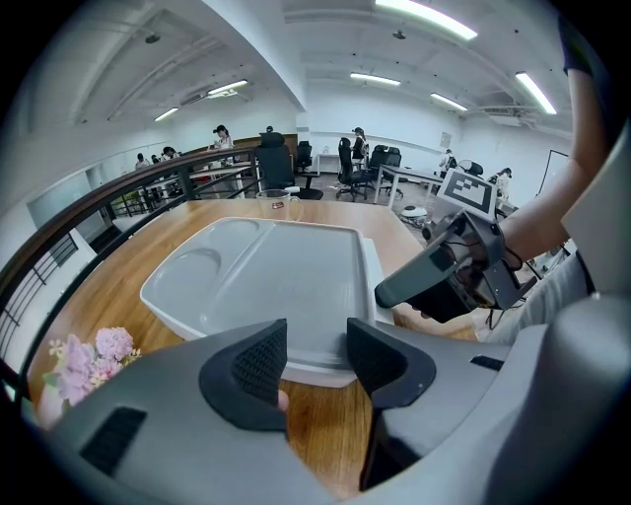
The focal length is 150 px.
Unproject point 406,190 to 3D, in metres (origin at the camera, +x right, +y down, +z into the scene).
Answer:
(2.724, -1.760, 3.825)

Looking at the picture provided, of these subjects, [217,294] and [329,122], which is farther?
[329,122]

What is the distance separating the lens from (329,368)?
0.088 m

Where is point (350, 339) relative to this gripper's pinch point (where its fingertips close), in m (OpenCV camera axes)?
(0.015, 0.004, -0.023)

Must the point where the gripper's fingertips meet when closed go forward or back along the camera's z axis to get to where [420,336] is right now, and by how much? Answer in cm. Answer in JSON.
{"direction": "back", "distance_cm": 5.3}

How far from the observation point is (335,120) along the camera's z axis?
390.8cm

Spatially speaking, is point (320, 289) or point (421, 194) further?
point (421, 194)

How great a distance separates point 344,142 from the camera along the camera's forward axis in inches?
93.62

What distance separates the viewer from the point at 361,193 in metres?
3.167

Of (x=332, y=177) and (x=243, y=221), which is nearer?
(x=243, y=221)

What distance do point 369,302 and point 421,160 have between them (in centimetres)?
635.8

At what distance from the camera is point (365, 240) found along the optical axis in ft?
0.729

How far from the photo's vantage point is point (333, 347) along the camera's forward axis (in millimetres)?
100

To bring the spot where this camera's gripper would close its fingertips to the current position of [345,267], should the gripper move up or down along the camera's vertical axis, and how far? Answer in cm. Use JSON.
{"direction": "up", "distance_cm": 3.3}

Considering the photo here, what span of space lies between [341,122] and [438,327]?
5.708 meters

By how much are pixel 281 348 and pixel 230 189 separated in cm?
296.4

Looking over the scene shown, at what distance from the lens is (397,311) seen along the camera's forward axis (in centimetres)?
20.9

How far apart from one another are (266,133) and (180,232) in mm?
1642

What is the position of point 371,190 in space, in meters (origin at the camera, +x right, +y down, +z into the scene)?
(1.449, -1.522, 3.525)

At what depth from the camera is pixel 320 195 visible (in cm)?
179.1

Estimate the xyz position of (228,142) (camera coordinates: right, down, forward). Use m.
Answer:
(-1.689, -2.119, 2.304)

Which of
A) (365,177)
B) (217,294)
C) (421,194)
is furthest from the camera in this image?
(421,194)

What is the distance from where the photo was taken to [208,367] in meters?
0.042

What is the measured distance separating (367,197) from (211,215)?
10.867ft

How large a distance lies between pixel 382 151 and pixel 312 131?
250.6cm

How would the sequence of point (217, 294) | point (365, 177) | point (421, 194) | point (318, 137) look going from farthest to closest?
1. point (318, 137)
2. point (421, 194)
3. point (365, 177)
4. point (217, 294)

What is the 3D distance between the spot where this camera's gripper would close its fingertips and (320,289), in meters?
0.037
